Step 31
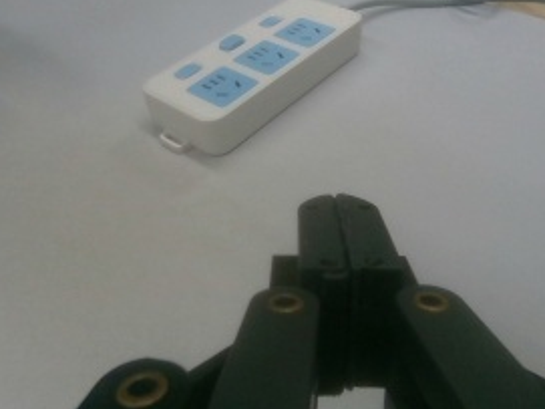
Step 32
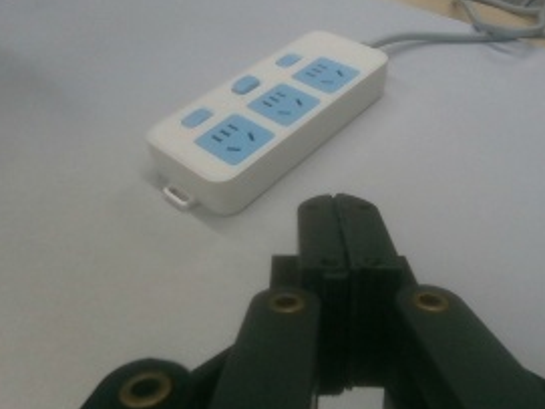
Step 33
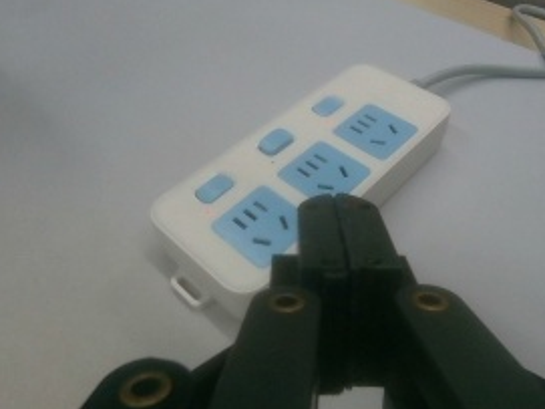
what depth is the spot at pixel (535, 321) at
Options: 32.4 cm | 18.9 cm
18.9 cm
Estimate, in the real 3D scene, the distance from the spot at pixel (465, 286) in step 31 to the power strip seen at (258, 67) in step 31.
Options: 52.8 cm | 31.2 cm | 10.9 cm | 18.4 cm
18.4 cm
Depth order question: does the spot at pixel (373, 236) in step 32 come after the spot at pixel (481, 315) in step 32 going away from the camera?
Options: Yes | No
No
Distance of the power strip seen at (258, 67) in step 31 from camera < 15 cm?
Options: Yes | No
No
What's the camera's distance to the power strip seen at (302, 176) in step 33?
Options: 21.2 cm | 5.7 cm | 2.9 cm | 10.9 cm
21.2 cm
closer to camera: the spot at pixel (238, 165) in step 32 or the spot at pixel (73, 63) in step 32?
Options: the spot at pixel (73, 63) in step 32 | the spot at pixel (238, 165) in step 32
the spot at pixel (238, 165) in step 32
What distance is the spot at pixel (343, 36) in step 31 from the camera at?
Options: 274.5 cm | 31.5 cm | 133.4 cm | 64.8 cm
31.5 cm
